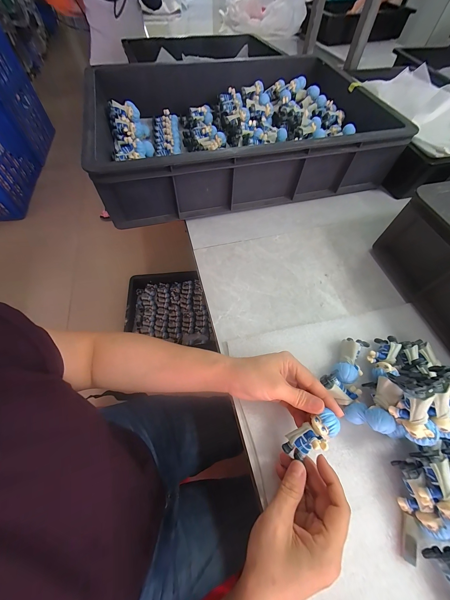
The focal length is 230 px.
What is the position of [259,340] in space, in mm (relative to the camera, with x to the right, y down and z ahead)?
(50, 59, 325)

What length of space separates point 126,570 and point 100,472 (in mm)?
95

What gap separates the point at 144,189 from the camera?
0.37 metres

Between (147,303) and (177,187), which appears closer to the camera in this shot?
(177,187)

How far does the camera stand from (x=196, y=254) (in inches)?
16.29

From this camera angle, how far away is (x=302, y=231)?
44.9 cm

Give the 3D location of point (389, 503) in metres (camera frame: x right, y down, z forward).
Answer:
(0.175, 0.217, 0.242)

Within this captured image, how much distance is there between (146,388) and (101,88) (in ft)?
2.20

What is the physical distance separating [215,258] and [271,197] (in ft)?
0.62

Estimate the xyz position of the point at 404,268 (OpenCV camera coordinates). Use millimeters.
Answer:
(296, -52, 373)

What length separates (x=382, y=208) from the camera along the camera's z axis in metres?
0.49

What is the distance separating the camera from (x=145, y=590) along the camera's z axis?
0.32 meters

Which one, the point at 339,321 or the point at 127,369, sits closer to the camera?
the point at 127,369

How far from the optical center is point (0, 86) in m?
1.56

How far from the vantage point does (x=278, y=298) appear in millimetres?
371

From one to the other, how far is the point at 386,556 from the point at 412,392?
6.43 inches

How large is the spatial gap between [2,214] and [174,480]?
202.7 centimetres

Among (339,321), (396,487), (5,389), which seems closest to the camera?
(5,389)

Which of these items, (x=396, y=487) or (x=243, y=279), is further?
(x=243, y=279)

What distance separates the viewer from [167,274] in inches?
47.17

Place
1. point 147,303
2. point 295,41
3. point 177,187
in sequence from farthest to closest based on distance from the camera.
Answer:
point 295,41 → point 147,303 → point 177,187

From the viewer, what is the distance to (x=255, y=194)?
454mm

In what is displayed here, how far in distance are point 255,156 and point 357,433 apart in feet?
1.39
